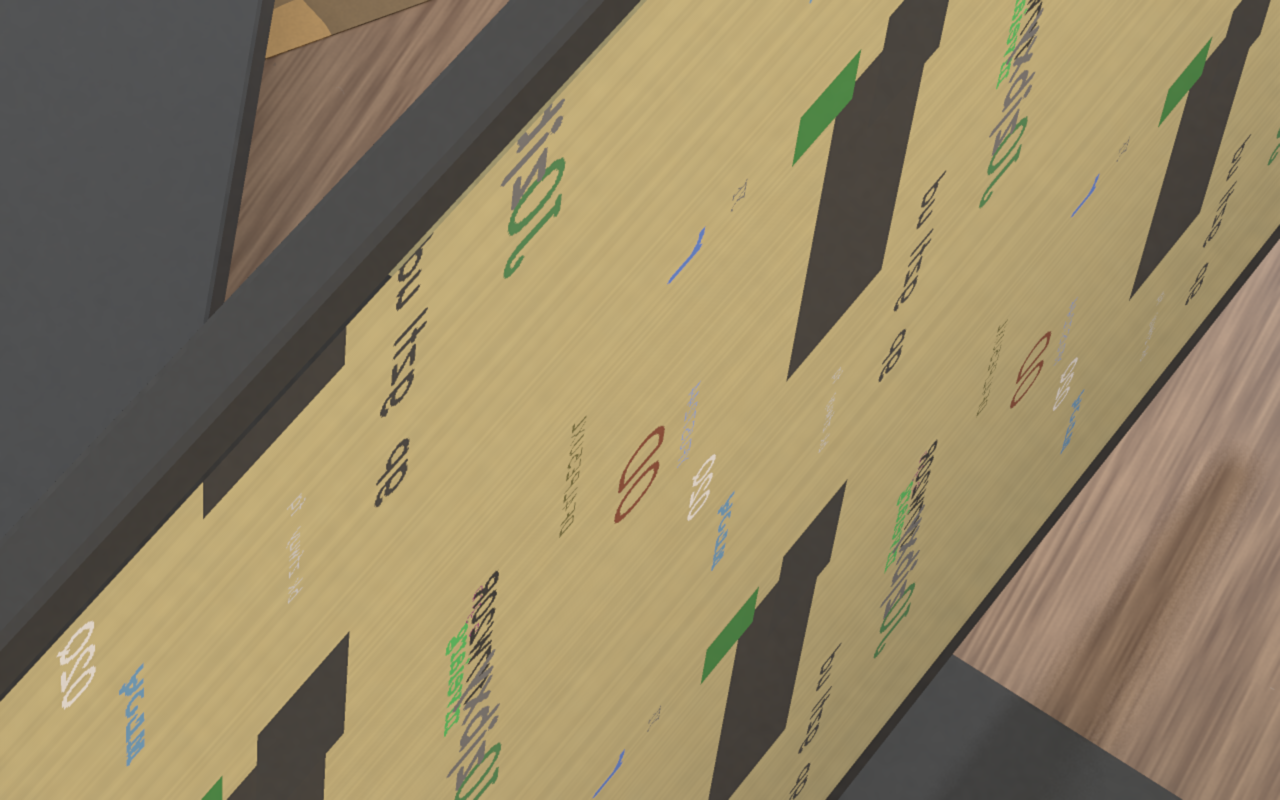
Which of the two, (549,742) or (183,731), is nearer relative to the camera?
(183,731)

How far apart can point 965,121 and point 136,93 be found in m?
0.350

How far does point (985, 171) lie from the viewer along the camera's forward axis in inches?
27.76

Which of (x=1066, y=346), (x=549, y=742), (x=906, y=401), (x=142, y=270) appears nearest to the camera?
(x=549, y=742)

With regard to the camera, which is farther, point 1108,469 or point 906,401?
point 1108,469

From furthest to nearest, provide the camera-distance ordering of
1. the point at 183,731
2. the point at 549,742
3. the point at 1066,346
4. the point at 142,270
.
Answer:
the point at 142,270 → the point at 1066,346 → the point at 549,742 → the point at 183,731

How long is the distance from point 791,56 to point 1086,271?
22.2cm

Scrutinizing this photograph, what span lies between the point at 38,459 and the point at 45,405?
0.013 m

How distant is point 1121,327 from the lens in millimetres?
853

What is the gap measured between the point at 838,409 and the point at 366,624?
0.512ft

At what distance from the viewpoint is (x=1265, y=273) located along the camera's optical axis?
1032 millimetres

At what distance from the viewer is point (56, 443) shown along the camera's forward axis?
947 millimetres

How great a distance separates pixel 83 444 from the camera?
947 millimetres

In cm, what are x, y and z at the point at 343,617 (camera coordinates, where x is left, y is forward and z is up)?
(3.4, 55.6, -2.5)

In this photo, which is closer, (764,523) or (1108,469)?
(764,523)

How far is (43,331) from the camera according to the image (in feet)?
3.152

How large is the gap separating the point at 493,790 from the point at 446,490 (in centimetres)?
10.1

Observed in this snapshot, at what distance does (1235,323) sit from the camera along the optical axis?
1.024 meters

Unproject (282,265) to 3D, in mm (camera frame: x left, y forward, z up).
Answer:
(37, 496, 14)

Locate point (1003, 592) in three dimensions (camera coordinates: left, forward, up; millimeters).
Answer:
(-74, 983, -39)

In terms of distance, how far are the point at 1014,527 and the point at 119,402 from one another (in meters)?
0.191

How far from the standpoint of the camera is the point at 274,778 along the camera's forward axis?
1.860ft

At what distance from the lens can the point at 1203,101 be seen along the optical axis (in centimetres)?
81.0
